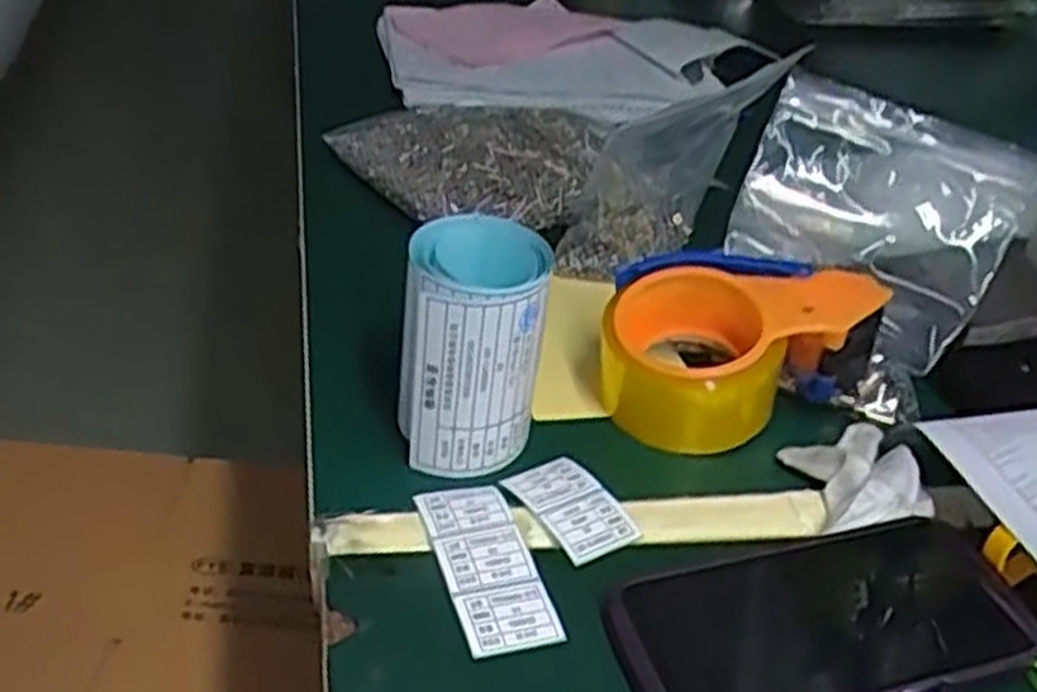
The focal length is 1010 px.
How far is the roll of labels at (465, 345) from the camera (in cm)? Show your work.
Opposite edges: (480, 214), (462, 479)
Physical size ~ 12.8 cm
Size in the image = sqrt((480 - 462)**2 + (479 - 214)**2) = 266 px
Depth = focal length * physical size / size in the image = 1010 * 12.8 / 266 = 48.6 cm
